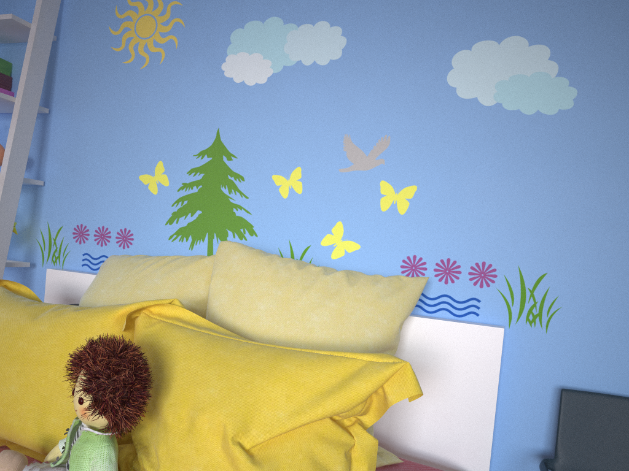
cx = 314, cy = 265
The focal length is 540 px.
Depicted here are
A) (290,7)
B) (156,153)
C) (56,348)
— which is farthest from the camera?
(156,153)

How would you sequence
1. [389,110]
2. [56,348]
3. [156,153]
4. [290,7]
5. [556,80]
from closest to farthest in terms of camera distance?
[56,348], [556,80], [389,110], [290,7], [156,153]

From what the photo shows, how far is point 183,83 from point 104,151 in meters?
0.39

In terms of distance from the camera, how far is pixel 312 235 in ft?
5.55

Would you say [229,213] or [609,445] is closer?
[609,445]

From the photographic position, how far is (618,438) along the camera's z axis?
1.35m

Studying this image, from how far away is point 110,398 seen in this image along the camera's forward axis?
0.93m

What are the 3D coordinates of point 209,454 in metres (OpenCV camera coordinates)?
(-0.19, 0.34, 0.97)

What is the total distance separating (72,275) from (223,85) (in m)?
0.84

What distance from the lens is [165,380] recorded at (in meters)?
1.07

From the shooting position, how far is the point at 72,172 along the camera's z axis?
2000 mm

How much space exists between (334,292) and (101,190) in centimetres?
106

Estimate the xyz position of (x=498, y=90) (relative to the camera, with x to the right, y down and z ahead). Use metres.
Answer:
(0.51, -0.49, 1.51)

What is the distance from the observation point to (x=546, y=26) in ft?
4.82

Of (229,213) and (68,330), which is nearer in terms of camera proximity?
(68,330)

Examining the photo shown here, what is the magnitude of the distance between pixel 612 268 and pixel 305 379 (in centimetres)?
91

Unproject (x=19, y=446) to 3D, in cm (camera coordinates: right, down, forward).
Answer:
(-65, 40, 120)

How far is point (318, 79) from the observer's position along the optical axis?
168cm

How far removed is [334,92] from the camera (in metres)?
1.67

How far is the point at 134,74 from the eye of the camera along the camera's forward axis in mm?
1909

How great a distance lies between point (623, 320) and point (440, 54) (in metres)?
0.88

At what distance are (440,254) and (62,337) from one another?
1005 mm

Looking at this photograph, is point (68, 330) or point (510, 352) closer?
point (68, 330)
